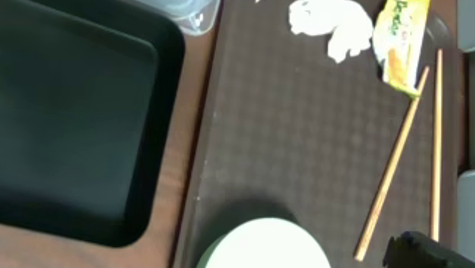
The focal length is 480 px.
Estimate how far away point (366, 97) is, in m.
0.500
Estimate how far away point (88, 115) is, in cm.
38.9
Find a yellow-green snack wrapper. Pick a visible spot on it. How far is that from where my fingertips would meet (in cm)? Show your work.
Where the fingertips would meet: pixel (176, 259), depth ≈ 9.5 cm
Yellow-green snack wrapper: pixel (402, 18), depth ≈ 52.0 cm
Forward = object depth - fingertip depth = 52.0 - 9.5 = 42.5 cm
Right of the fingertips ≈ 24.2 cm
Down from the fingertips ≈ -11.2 cm
Total distance = √(forward² + right² + down²) = √(42.5² + 24.2² + (-11.2)²) = 50.2 cm
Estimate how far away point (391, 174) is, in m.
0.487
